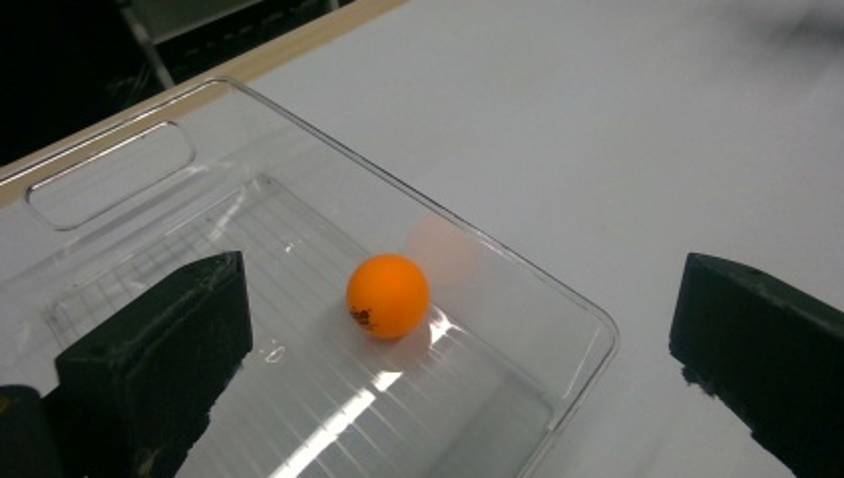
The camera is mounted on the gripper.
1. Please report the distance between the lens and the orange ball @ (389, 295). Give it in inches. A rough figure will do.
Around 8 in.
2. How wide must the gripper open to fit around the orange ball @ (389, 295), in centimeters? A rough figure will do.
Just about 4 cm.
